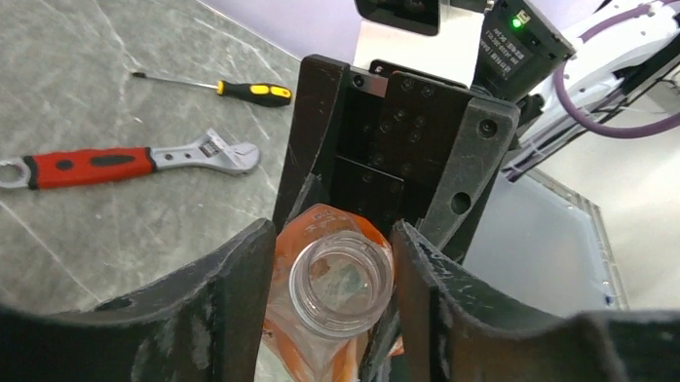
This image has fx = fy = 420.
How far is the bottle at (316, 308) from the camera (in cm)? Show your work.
Actual span ≈ 6.1 cm
Edge pixels: (290, 374), (355, 214)
Span in the image = √((355 - 290)² + (374 - 214)²) = 173 px
Distance = focal length × actual span / span in the image = 420 × 6.1 / 173 = 14.8 cm
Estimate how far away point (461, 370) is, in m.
0.061
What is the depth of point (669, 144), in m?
0.978
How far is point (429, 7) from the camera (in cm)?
17.6
